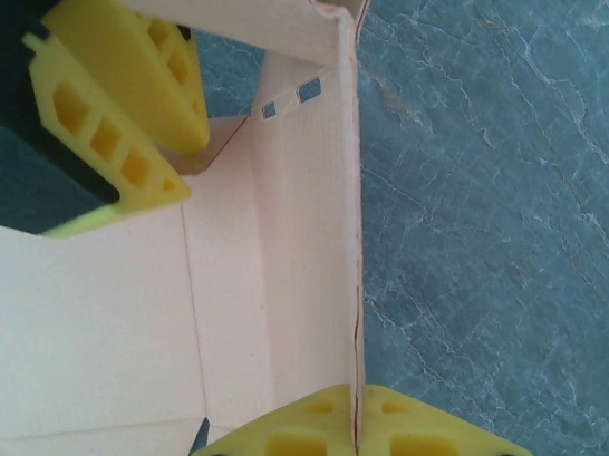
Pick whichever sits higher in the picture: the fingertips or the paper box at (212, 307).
The paper box at (212, 307)
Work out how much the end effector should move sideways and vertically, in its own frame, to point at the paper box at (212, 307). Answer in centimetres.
Left 7.2 cm, down 4.7 cm
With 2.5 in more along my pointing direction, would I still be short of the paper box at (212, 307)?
Yes
